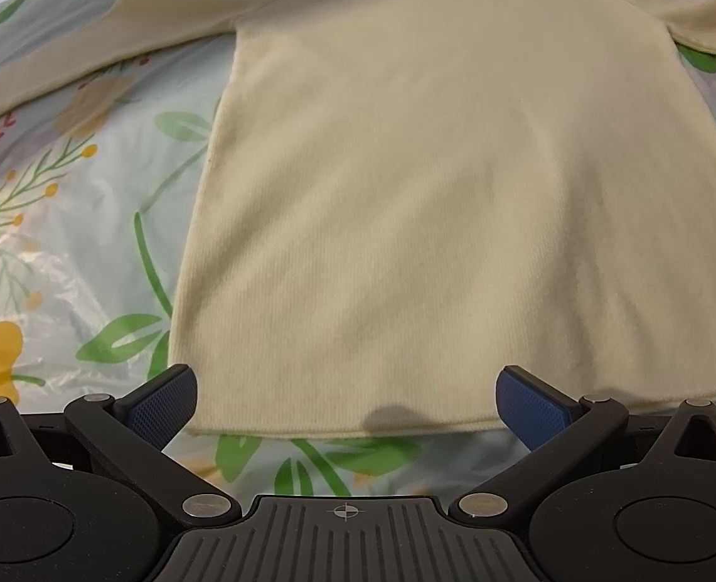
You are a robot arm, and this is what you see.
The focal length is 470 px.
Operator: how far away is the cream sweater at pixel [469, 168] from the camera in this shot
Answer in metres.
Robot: about 0.270 m
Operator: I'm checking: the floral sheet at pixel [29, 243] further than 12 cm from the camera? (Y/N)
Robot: Y
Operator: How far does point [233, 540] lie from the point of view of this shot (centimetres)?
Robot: about 5.6 cm
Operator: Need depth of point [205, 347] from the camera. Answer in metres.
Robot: about 0.235 m
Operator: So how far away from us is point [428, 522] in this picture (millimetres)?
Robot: about 61 mm
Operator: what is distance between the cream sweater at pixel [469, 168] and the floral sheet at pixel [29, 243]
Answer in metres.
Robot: about 0.308 m
